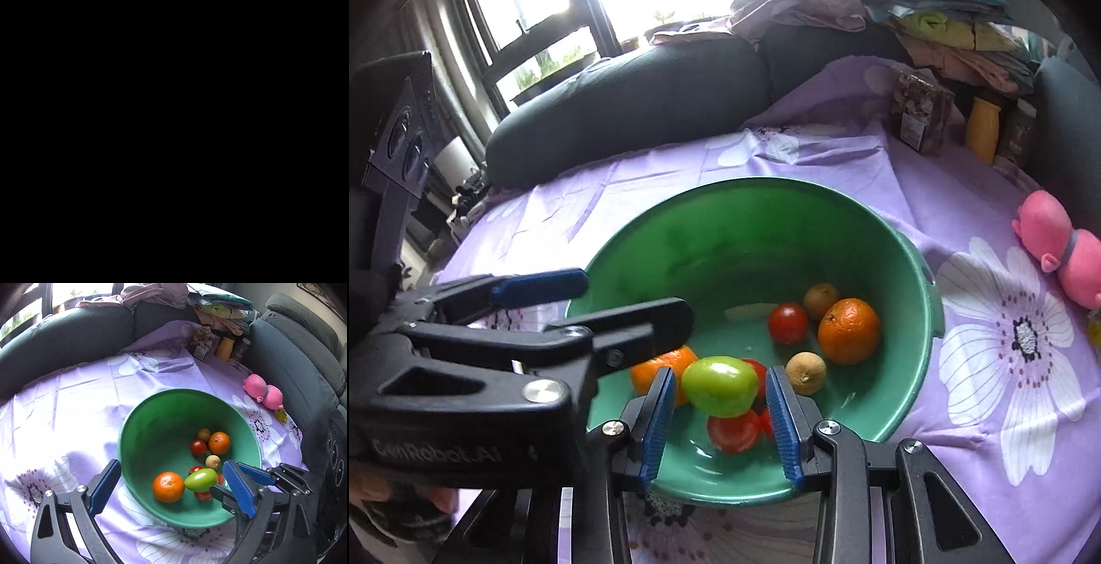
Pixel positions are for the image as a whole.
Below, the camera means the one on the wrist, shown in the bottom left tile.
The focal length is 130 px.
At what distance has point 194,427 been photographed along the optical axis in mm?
258

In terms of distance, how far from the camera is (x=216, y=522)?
109 mm

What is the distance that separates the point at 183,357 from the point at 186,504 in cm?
42.2

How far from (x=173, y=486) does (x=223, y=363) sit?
1.800 feet

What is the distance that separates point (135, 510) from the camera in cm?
13.7

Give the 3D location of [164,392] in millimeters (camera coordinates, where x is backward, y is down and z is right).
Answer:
(-202, -50, -14)

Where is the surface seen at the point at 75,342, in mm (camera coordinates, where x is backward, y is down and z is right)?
(-288, -277, -332)

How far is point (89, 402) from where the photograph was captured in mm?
252

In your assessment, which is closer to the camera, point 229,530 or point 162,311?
point 229,530

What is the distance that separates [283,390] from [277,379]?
0.192 feet

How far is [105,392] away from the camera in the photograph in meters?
0.28

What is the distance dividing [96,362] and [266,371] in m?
0.70

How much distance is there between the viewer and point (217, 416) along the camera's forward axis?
0.782 feet

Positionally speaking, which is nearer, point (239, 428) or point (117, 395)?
point (239, 428)

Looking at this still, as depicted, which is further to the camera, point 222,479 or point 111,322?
point 111,322

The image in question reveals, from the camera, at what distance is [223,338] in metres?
0.49

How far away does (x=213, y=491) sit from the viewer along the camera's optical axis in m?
0.13
